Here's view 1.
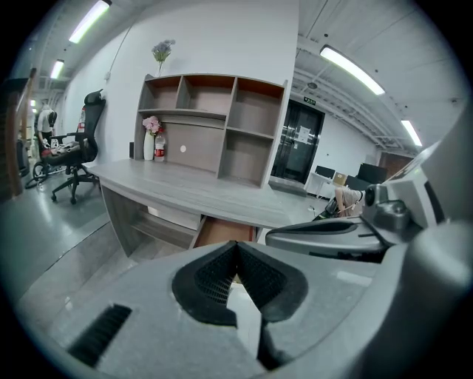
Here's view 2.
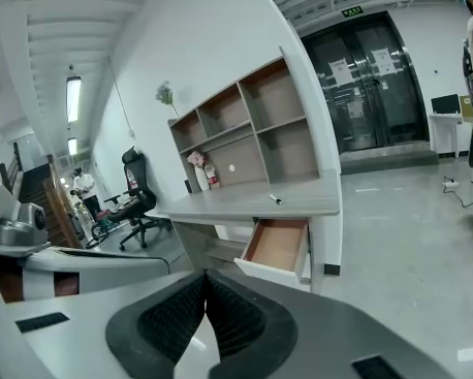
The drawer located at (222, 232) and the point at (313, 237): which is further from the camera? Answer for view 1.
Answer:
The drawer located at (222, 232).
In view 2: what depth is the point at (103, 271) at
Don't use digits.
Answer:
Six centimetres.
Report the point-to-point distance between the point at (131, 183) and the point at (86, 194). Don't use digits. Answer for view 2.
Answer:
Two hundred fifty-eight centimetres.
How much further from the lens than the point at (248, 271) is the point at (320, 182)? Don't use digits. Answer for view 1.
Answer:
Three hundred twenty-two centimetres.
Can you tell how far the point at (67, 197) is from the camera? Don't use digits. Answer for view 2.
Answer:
Two hundred forty-nine centimetres.
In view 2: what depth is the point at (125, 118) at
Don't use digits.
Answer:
One hundred sixty-two centimetres.
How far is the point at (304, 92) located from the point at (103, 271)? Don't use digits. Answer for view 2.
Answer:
Eighty-nine centimetres.
